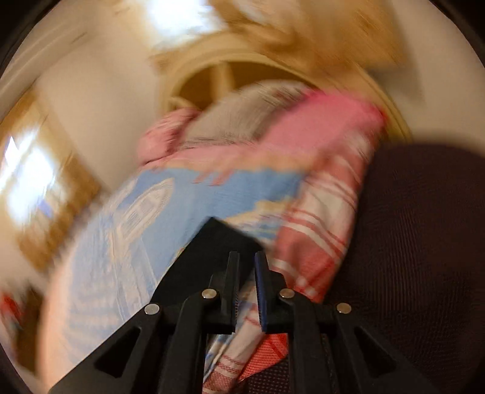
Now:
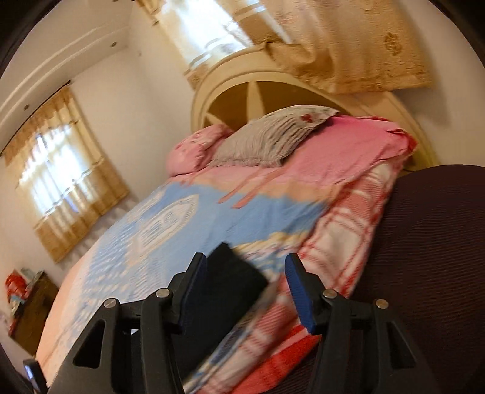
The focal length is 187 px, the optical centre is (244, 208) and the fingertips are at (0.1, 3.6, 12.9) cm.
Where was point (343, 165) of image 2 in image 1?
[319, 134]
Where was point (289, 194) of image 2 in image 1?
[269, 166]
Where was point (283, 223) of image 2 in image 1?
[267, 193]
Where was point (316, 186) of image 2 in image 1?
[296, 155]
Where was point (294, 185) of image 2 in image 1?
[272, 157]
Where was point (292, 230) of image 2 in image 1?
[277, 199]
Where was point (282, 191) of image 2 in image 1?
[261, 164]
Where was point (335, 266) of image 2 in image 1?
[326, 228]
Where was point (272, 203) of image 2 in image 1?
[252, 176]
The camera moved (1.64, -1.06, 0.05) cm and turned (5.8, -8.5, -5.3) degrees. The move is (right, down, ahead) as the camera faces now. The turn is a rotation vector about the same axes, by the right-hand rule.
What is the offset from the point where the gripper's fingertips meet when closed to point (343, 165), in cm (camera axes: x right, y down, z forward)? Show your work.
Same point in image 1: (319, 134)
Lens distortion: too large to triangulate
Depth by eye: about 29.1 cm
Right of the camera: about 17.5 cm
Down from the camera: about -7.6 cm
Offset = (right, down, depth) - fingertips = (17.5, -7.6, 29.1) - (0.1, 3.6, 12.9) = (17.4, -11.2, 16.2) cm
Would closing now pinch that exact spot? no
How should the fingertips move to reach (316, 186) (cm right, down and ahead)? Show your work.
Same point in image 1: (296, 155)
Lens distortion: too large to triangulate
Depth by eye: about 27.3 cm
Right of the camera: about 11.2 cm
Down from the camera: about -3.5 cm
Offset = (right, down, depth) - fingertips = (11.2, -3.5, 27.3) - (0.1, 3.6, 12.9) = (11.1, -7.1, 14.4) cm
Would closing now pinch that exact spot? no
